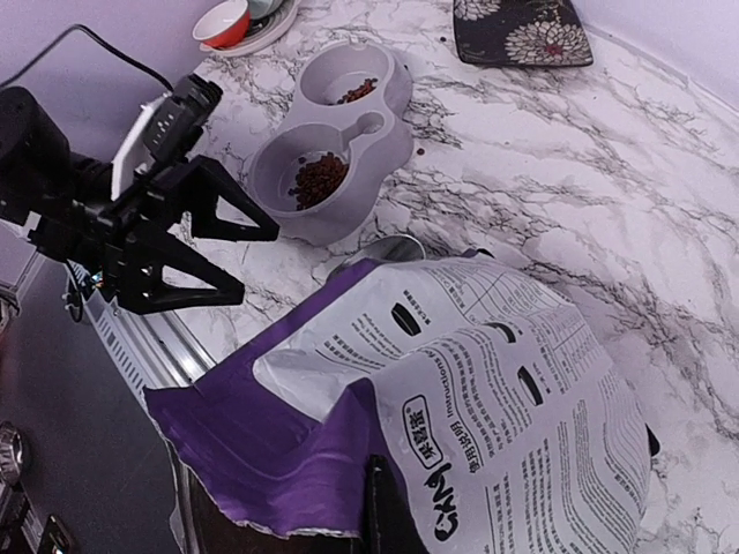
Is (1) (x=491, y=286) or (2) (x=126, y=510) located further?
(2) (x=126, y=510)

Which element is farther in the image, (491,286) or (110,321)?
(110,321)

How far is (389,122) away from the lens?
42.8 centimetres

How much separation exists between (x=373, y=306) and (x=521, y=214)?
0.963 feet

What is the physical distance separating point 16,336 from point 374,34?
34.46 inches

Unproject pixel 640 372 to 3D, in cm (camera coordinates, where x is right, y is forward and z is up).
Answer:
(27.9, 32.1, -9.8)

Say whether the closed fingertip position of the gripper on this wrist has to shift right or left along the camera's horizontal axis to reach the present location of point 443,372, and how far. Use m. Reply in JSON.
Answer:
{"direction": "right", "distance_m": 0.030}

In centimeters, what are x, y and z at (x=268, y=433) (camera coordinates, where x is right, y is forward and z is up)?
(-3.1, 12.5, -5.4)

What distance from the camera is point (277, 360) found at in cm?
15.4

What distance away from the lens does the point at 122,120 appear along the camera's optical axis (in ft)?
2.12

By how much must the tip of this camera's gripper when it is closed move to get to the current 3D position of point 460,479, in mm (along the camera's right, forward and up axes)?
(32, 25, -17)

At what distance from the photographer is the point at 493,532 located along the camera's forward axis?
114 millimetres

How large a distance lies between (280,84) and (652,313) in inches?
23.54

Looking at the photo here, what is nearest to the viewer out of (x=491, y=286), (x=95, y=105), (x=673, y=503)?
(x=491, y=286)

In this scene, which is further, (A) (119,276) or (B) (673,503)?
(B) (673,503)

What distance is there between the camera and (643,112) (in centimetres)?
40.3

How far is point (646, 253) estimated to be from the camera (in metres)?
0.35

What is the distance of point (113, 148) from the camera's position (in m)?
0.67

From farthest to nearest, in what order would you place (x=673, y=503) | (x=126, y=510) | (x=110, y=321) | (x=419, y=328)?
(x=110, y=321), (x=126, y=510), (x=673, y=503), (x=419, y=328)

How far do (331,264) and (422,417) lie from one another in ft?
1.08

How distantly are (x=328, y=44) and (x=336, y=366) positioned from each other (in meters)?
0.59

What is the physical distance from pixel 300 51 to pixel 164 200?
480 mm

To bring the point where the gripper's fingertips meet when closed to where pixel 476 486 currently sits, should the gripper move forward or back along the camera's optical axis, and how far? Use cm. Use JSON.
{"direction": "forward", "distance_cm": 2.7}

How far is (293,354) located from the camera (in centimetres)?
16.1

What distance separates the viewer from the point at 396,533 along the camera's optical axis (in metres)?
0.07

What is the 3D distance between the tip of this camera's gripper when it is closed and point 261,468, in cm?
3.3

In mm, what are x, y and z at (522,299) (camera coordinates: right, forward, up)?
(92, 211, -14)
